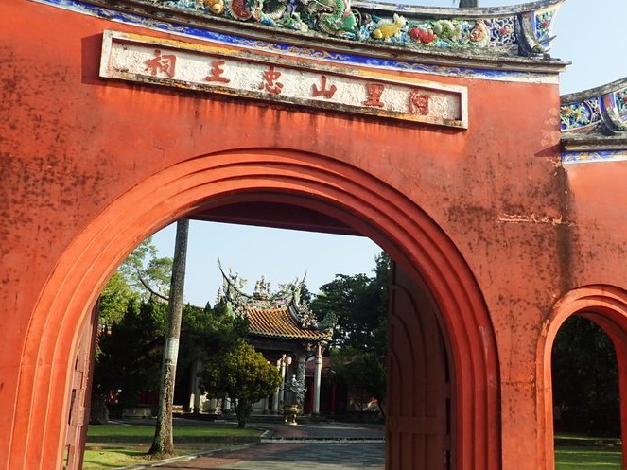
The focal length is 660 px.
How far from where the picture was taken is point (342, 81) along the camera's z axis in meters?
6.58

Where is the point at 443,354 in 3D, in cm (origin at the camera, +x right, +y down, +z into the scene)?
(133, 122, 666)

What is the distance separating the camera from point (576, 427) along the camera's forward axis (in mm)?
29611

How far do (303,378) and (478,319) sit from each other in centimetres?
2756

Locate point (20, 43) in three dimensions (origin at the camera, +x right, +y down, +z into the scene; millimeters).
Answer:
(-2513, -1640, 5906)

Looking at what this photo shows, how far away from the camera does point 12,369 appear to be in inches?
206

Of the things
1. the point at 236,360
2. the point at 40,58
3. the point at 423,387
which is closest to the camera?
the point at 40,58

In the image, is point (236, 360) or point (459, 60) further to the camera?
point (236, 360)

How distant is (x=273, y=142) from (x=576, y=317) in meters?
15.9

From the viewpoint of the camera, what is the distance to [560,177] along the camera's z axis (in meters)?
6.74

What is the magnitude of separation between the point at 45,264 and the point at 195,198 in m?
1.35

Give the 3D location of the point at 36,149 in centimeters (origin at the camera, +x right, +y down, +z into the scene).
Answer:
(-232, -71, 573)

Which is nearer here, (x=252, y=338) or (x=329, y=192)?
(x=329, y=192)

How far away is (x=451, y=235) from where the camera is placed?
6359mm

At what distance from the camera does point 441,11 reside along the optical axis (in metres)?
6.97

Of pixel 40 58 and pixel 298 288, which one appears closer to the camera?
pixel 40 58

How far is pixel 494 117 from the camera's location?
679 cm

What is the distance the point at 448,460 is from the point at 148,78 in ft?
15.0

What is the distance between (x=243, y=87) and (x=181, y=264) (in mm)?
8991

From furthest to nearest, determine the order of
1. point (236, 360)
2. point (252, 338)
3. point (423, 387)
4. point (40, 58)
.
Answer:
point (252, 338) → point (236, 360) → point (423, 387) → point (40, 58)

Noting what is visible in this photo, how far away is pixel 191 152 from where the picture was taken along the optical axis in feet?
19.9

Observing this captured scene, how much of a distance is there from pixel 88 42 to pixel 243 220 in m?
2.52

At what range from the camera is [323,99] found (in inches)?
254
